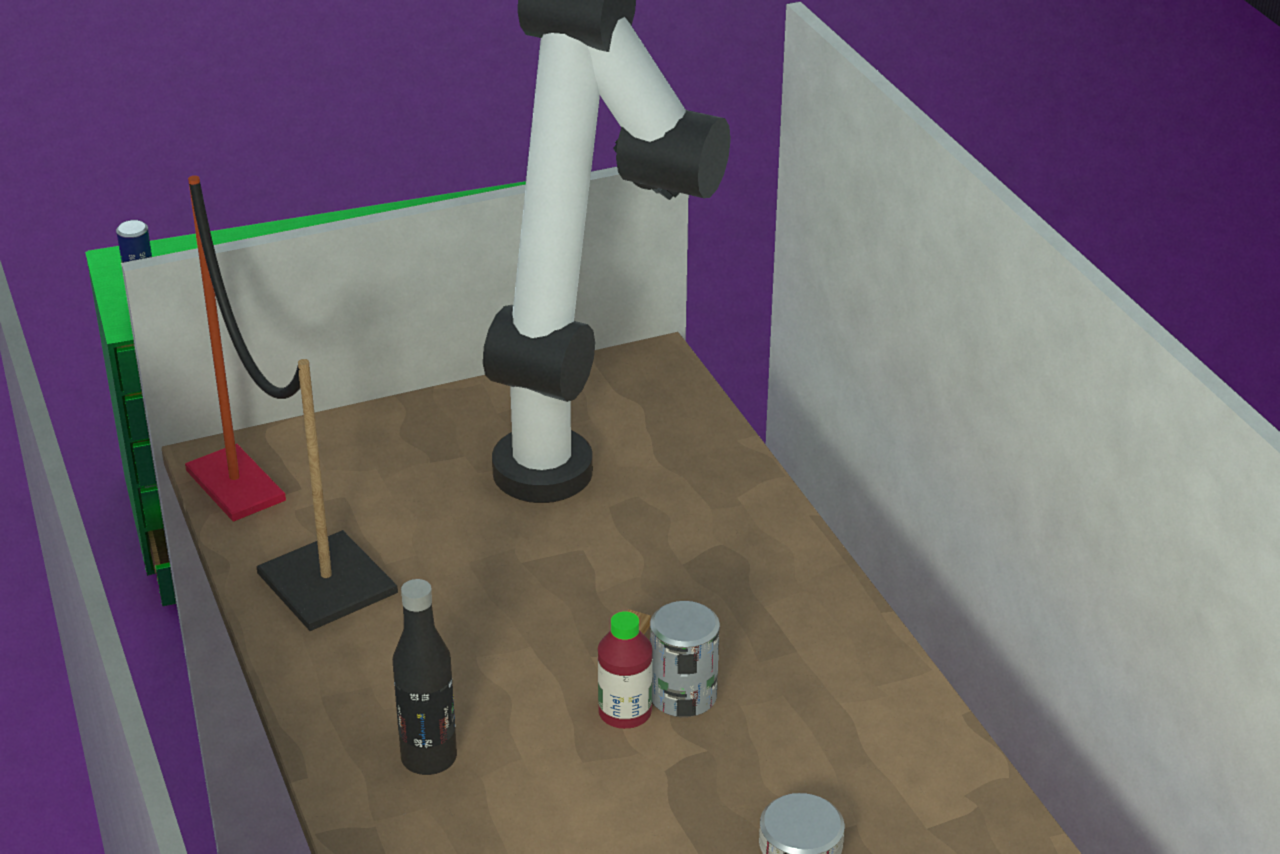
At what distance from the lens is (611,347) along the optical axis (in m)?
2.89

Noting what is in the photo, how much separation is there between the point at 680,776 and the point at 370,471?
65.5 cm

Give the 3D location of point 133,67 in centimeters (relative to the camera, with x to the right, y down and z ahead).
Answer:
(-132.5, -94.0, 553.5)

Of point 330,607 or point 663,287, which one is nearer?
point 330,607

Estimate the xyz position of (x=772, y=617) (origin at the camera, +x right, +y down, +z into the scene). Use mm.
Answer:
(153, 220, 2439)

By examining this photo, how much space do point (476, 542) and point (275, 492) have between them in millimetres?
264

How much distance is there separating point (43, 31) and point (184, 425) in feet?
11.00

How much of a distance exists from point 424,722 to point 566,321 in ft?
1.83

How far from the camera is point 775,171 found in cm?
509.4

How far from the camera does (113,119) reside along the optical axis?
208.61 inches

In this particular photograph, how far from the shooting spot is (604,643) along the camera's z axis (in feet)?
7.38

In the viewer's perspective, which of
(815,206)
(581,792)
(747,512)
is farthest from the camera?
(815,206)

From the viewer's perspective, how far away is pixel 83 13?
580.2 cm

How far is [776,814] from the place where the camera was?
7.019 ft

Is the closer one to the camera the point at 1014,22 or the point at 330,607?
the point at 330,607

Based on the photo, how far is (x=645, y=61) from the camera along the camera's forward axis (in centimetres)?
240.8

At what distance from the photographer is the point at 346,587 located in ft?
8.06
